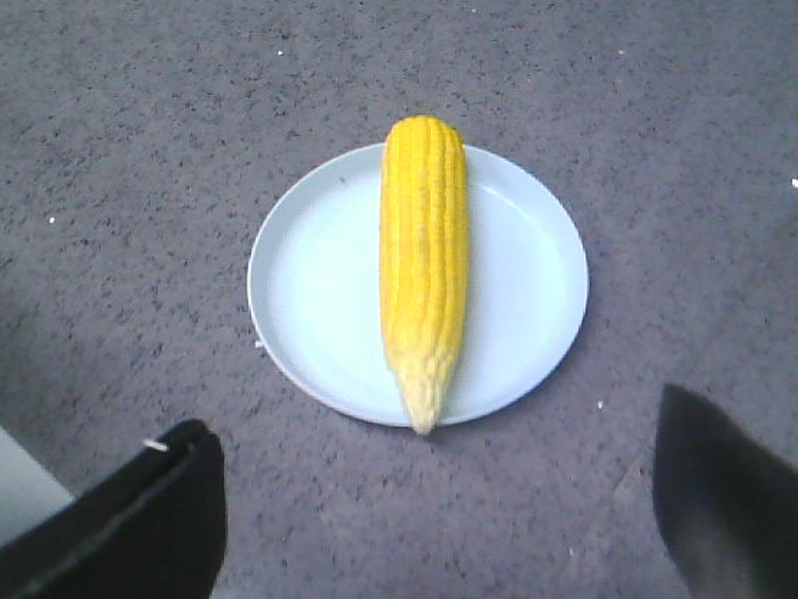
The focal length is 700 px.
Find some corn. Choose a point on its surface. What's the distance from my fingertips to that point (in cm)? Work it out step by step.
Where the fingertips would meet: pixel (448, 466), depth ≈ 11.7 cm
Corn: pixel (424, 167), depth ≈ 37.8 cm
Forward = object depth - fingertip depth = 37.8 - 11.7 = 26.1 cm
Right of the fingertips ≈ -0.6 cm
Down from the fingertips ≈ -8.8 cm
Straight-line distance = √(forward² + right² + down²) = √(26.1² + (-0.6)² + (-8.8)²) = 27.6 cm
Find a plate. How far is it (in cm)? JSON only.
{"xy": [312, 275], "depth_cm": 40.0}
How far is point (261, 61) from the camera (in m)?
0.49
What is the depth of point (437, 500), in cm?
33.9
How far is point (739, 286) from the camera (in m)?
0.40
